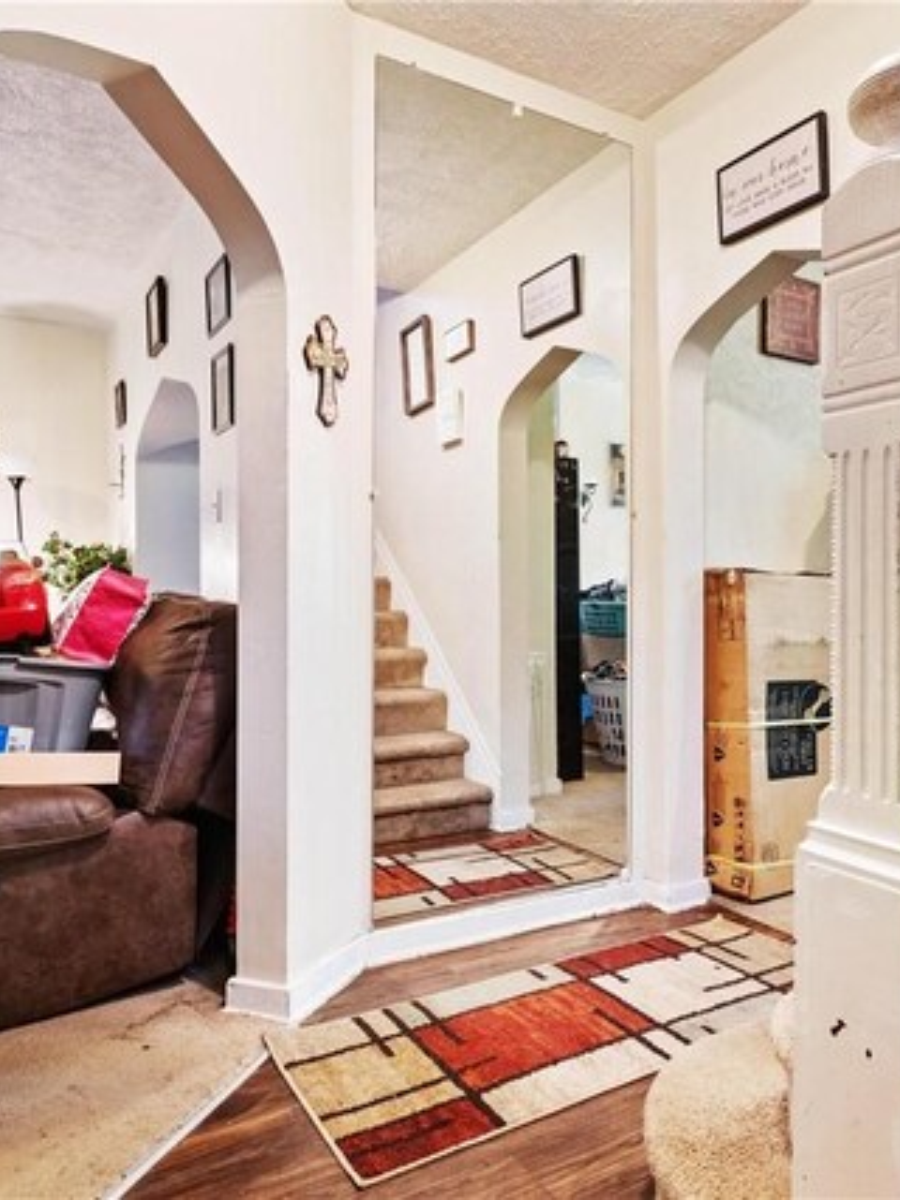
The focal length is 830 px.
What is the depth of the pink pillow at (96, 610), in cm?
252.1
